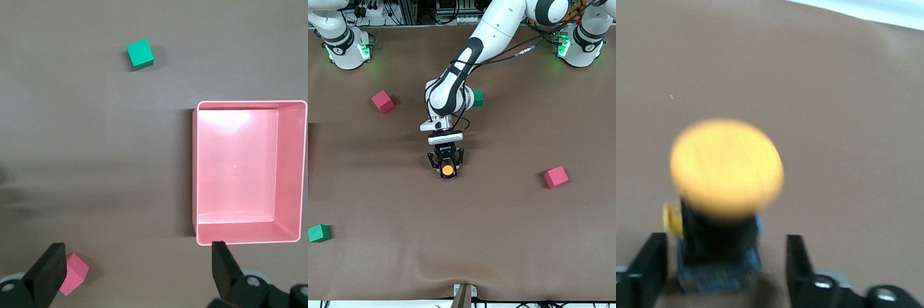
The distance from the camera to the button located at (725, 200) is 0.113 m.
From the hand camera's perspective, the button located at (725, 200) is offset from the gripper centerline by 0.047 m up.
